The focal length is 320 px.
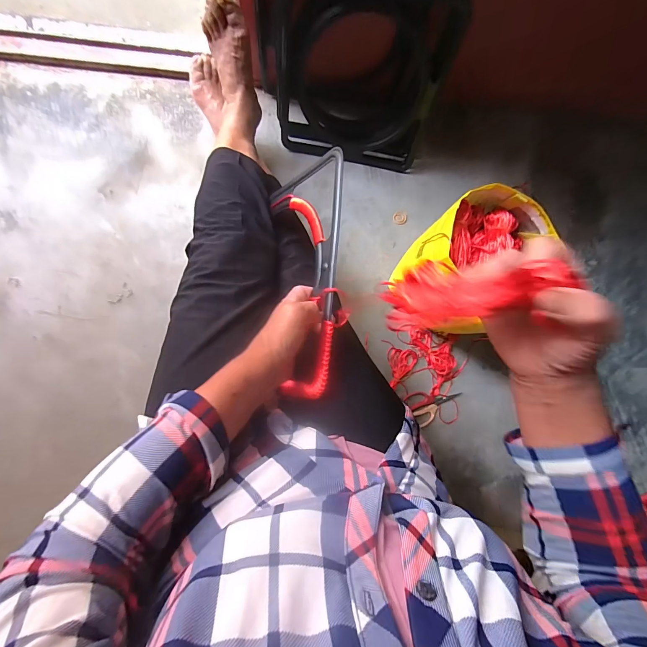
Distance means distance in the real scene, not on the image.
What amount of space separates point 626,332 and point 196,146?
1.185 metres

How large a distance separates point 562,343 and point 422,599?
0.673 ft

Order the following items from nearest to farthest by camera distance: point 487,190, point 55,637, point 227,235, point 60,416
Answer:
point 55,637
point 227,235
point 487,190
point 60,416

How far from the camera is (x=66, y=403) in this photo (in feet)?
2.217

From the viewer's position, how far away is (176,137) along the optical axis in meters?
0.763

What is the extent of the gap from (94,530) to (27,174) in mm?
860

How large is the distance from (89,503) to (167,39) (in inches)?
37.68

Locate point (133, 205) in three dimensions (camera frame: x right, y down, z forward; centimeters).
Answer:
(-43.3, -26.7, 73.5)

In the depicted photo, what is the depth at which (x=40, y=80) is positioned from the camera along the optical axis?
2.403 ft

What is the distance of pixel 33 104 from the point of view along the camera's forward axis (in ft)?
2.413

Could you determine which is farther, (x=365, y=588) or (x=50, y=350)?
(x=50, y=350)

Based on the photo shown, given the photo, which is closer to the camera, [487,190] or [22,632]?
[22,632]

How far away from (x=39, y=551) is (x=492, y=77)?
117.9 cm

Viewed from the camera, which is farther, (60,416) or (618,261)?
(618,261)

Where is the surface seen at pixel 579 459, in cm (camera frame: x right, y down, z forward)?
(22.0, 11.7, 27.8)

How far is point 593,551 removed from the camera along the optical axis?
0.279 m

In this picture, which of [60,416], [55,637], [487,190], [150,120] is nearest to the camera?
[55,637]

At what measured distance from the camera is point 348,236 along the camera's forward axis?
799 millimetres

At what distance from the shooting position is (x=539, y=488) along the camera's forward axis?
305 mm

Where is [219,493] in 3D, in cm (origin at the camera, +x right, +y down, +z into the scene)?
(-10.0, 16.4, 31.1)

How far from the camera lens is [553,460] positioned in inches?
11.50

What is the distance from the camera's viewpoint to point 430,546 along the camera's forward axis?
0.794 feet

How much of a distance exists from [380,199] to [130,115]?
618 millimetres
